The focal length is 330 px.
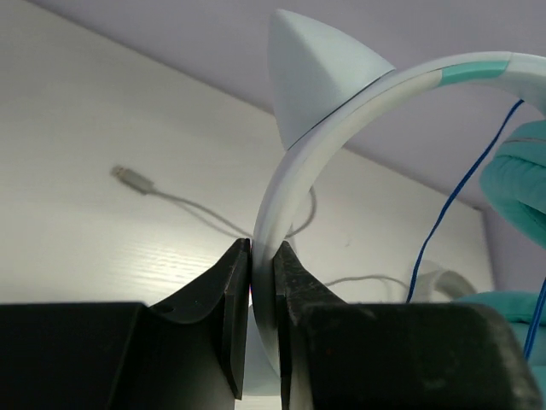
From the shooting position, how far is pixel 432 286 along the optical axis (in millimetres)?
577

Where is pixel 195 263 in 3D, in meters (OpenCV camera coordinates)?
(-0.100, 0.067, 0.420)

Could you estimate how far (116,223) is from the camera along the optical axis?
0.385 m

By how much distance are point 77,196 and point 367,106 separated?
0.365 m

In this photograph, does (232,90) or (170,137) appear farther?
(232,90)

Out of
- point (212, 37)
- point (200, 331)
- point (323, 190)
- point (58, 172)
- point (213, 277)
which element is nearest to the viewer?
point (200, 331)

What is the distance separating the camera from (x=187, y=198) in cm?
44.0

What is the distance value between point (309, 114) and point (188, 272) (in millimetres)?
337

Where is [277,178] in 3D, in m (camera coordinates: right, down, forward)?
(0.001, -0.011, 0.119)

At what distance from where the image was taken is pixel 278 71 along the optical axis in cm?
12.3

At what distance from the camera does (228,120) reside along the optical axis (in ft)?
1.685

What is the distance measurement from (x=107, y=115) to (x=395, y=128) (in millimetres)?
456

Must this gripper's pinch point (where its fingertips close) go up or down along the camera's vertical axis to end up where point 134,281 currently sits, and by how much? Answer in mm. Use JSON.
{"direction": "down", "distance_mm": 65}

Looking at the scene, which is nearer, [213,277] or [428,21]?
[213,277]

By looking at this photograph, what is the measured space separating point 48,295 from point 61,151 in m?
0.159

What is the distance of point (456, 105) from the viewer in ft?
1.718

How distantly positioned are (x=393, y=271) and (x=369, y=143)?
24.1 centimetres

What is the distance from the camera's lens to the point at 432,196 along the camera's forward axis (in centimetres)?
74.7

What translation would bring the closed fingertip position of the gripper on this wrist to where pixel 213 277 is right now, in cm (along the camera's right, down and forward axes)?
(-1.3, 0.4, -5.0)

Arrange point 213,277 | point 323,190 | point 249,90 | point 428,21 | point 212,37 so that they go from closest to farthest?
point 213,277, point 428,21, point 212,37, point 249,90, point 323,190

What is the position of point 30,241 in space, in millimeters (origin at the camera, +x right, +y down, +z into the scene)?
(-250, 32, 336)

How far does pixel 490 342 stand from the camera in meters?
0.031

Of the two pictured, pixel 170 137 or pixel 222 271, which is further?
pixel 170 137

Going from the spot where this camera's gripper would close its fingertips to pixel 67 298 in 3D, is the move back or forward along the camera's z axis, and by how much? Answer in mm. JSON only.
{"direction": "forward", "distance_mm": 189}

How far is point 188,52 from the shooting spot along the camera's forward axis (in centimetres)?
46.5

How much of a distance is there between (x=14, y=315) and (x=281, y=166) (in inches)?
3.74

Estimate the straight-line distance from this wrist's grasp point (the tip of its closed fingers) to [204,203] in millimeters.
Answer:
315
